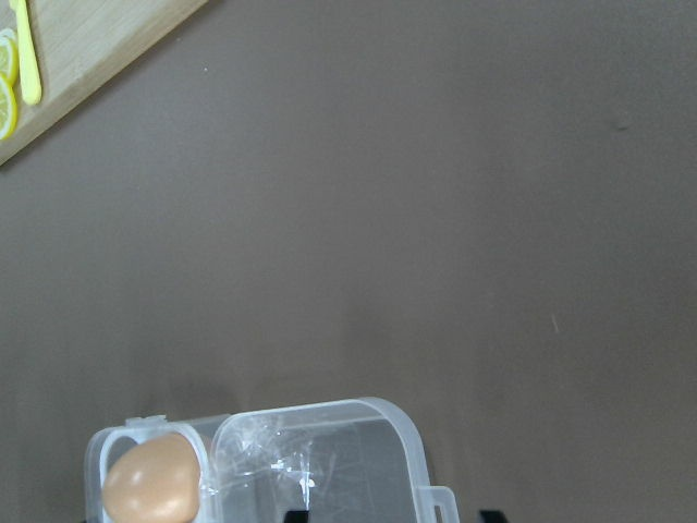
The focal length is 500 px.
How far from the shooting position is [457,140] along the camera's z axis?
0.214 meters

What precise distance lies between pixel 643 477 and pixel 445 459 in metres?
0.071

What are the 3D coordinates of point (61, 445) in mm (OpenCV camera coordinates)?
(-218, 140, 379)

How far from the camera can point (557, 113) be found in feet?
0.630

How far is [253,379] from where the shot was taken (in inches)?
10.71

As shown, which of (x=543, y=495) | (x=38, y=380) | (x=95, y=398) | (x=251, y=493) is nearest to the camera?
(x=543, y=495)

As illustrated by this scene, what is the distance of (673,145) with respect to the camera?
0.557 feet

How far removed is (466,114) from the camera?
0.213 meters

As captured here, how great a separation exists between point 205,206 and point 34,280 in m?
0.219

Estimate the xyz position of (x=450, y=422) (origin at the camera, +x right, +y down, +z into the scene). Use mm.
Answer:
(41, 67, 208)

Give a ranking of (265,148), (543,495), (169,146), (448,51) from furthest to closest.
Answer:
1. (169,146)
2. (265,148)
3. (448,51)
4. (543,495)

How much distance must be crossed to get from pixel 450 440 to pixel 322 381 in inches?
2.69

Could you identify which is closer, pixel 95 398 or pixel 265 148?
pixel 265 148

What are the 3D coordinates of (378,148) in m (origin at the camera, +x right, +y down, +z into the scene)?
(0.013, -0.052, 0.237)

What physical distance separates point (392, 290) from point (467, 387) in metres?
0.053

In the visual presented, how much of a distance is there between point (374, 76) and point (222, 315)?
0.154 m

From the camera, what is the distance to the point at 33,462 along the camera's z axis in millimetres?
403

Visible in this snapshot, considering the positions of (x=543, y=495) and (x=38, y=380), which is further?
(x=38, y=380)

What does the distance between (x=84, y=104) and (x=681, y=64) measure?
39.6cm

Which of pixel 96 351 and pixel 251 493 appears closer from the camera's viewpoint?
pixel 251 493

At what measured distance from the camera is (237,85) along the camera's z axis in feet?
0.968

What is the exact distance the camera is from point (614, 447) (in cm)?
17.4

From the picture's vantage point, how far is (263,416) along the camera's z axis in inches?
9.49
